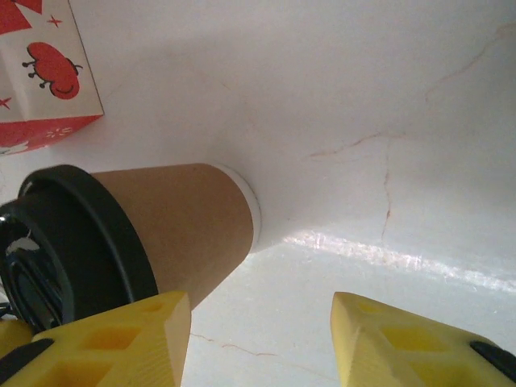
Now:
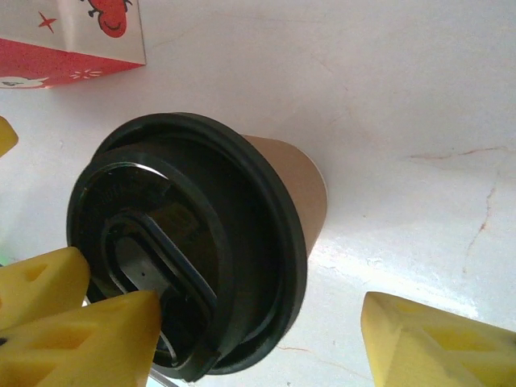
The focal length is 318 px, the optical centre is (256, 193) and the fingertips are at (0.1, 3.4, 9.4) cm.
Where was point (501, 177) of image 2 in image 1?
[390, 162]
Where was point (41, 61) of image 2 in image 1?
[4, 134]
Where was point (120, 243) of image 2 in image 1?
[21, 278]
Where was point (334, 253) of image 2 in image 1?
[273, 259]
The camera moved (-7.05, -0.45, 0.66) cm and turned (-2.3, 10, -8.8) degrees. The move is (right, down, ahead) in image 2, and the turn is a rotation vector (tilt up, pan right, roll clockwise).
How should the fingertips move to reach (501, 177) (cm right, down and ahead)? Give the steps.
In image 1: (390, 162)
Lens distortion: small
Corrected for the turn = (390, 162) rotated by (2.3, -10, 8.8) degrees = (333, 167)
Disparity in x = 333 - 501 = -168 px
Pixels from centre = 333 - 256 = 77 px
Depth = (focal length * move right - pixels from centre * move ahead) / disparity = (318 * (-7.05) - 77 * 0.66) / (-168) = (-2241.9 - 50.82) / (-168) = -2292.72 / (-168) = 13.6 cm
Right of the camera = (x - centre x) * depth / focal length = (501 - 256) * 13.6 / 318 = 10.5 cm
Down from the camera = (y - centre y) * depth / focal length = (177 - 193) * 13.6 / 318 = -0.7 cm
From the fingertips = (right, down, depth) - fingertips = (10.5, -0.7, 13.6) - (0.1, 3.4, 9.4) = (10.4, -4.1, 4.2) cm
Between the fingers? no
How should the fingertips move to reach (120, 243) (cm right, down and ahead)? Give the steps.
In image 1: (21, 278)
Lens distortion: small
Corrected for the turn = (21, 278) rotated by (2.3, -10, 8.8) degrees = (-88, 230)
Disparity in x = -88 - 120 = -208 px
Pixels from centre = -88 - 256 = -344 px
Depth = (focal length * move right - pixels from centre * move ahead) / disparity = (318 * (-7.05) - (-344) * 0.66) / (-208) = (-2241.9 - (-227.04)) / (-208) = -2014.86 / (-208) = 9.7 cm
Right of the camera = (x - centre x) * depth / focal length = (120 - 256) * 9.7 / 318 = -4.1 cm
Down from the camera = (y - centre y) * depth / focal length = (243 - 193) * 9.7 / 318 = 1.5 cm
From the fingertips = (right, down, depth) - fingertips = (-4.1, 1.5, 9.7) - (0.1, 3.4, 9.4) = (-4.2, -1.9, 0.3) cm
Between the fingers? maybe
